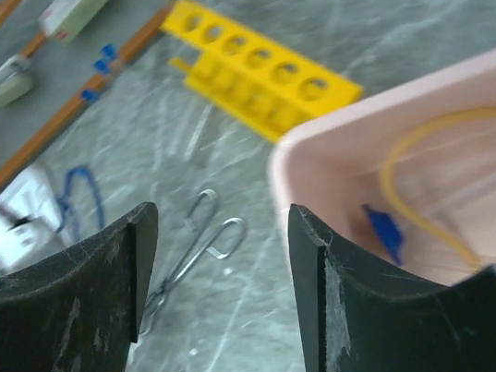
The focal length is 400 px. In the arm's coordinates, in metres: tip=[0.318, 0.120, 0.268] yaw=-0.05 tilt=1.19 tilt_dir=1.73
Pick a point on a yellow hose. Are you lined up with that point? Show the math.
Yellow hose: pixel (447, 121)
Spot straight below the gripper: (361, 248)
Offset right in the picture: about 0.082 m
Offset up in the picture: about 0.076 m
Picture right, in the arm's axes = (cos(yaw), sin(yaw)) = (cos(-0.05), sin(-0.05)) = (0.999, -0.050)
Picture up, in the arm's axes = (-sin(yaw), cos(yaw)) = (0.050, 0.999)
Move = offset right * picture right + offset up * picture up = 0.082 * (0.999, -0.050) + 0.076 * (0.050, 0.999) = (0.086, 0.072) m
New position = tip + move = (0.318, 0.120) + (0.086, 0.072) = (0.404, 0.192) m
Distance to move = sqrt(0.086^2 + 0.072^2) = 0.112 m
Lined up (within 0.02 m)? 0.112 >= 0.02, so no
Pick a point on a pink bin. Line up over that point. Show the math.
Pink bin: pixel (479, 172)
Spot straight below the gripper: (361, 248)
Offset right in the picture: about 0.104 m
Offset up in the picture: about 0.059 m
Picture right, in the arm's axes = (cos(yaw), sin(yaw)) = (cos(-0.05), sin(-0.05)) = (0.999, -0.050)
Picture up, in the arm's axes = (-sin(yaw), cos(yaw)) = (0.050, 0.999)
Move = offset right * picture right + offset up * picture up = 0.104 * (0.999, -0.050) + 0.059 * (0.050, 0.999) = (0.107, 0.054) m
New position = tip + move = (0.318, 0.120) + (0.107, 0.054) = (0.425, 0.174) m
Distance to move = sqrt(0.107^2 + 0.054^2) = 0.120 m
Lined up already (within 0.02 m)? 0.120 >= 0.02, so no
